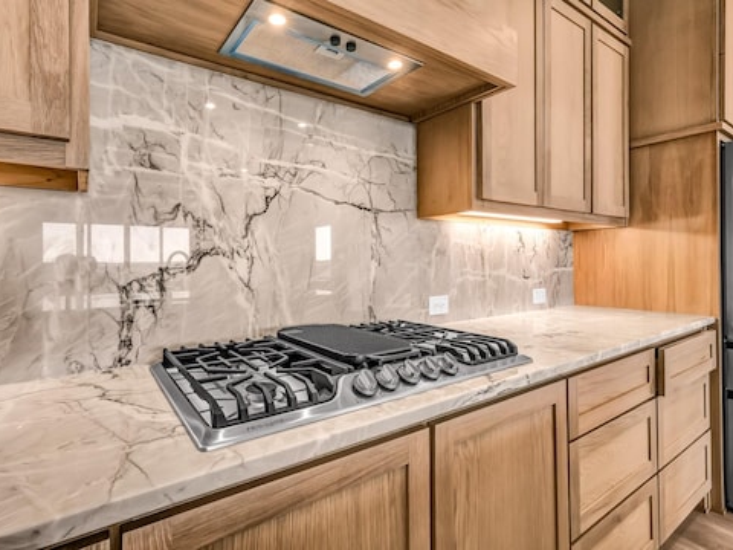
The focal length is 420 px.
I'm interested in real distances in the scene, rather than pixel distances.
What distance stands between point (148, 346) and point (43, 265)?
32cm

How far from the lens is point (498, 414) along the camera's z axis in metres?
1.00

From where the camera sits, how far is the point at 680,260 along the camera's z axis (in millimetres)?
2197

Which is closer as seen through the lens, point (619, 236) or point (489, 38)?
point (489, 38)

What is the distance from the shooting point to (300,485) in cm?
67

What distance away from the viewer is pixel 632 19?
7.69 ft

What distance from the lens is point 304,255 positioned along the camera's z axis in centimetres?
143

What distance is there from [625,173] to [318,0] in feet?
6.48

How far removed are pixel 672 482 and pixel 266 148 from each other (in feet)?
6.58

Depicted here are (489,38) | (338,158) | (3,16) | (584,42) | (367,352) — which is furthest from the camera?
(584,42)

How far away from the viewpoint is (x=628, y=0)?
2.34 meters

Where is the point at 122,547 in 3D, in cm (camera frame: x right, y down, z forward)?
(-31, 34, 51)

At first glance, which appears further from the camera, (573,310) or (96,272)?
(573,310)

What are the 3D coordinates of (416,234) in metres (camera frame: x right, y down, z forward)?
(0.20, -0.17, 1.77)

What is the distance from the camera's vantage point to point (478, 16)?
4.14ft

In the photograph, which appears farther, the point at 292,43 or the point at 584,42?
the point at 584,42

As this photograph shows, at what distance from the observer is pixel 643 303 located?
2322mm

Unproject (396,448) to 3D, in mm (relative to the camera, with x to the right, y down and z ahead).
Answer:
(53, 326, 799)

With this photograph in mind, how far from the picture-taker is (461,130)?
5.15ft

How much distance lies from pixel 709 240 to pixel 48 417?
260cm

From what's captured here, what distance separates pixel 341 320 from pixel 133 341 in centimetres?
69

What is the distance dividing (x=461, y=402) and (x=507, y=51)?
110 centimetres

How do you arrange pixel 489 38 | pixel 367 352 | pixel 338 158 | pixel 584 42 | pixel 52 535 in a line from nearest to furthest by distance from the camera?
1. pixel 52 535
2. pixel 367 352
3. pixel 489 38
4. pixel 338 158
5. pixel 584 42
